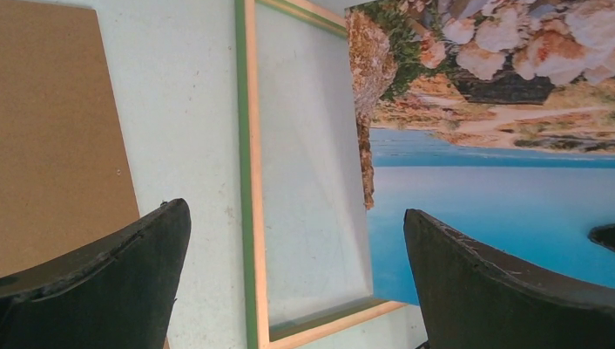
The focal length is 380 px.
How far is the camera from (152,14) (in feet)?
1.21

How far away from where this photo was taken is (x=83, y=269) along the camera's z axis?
8.3 cm

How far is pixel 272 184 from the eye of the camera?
1.477ft

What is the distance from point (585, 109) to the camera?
338mm

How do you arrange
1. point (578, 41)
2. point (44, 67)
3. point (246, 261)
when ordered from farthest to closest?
point (246, 261), point (578, 41), point (44, 67)

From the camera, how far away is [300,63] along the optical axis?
0.51 m

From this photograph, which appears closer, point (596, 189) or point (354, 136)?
point (596, 189)

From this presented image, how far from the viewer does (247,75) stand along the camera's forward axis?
0.42 metres

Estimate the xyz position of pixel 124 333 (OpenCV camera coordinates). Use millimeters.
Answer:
(-47, 41, 94)

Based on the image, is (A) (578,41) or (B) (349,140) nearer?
(A) (578,41)

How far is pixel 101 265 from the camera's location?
3.40 inches

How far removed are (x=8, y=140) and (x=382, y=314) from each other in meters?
0.49

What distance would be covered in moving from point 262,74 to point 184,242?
1.147 feet

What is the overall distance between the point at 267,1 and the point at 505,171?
34.6cm

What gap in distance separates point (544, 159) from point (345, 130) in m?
0.26

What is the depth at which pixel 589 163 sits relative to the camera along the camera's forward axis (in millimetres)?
350

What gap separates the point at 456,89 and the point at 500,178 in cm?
11.0

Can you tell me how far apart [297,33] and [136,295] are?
46.8cm

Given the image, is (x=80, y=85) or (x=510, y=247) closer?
(x=80, y=85)

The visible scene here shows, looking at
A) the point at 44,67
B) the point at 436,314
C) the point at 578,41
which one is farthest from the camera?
the point at 578,41

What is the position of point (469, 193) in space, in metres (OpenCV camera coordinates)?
(0.186, 0.021, 0.433)

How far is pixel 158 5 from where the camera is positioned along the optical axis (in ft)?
1.23

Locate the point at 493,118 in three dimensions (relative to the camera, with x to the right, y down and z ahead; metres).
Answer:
(0.187, -0.057, 0.379)
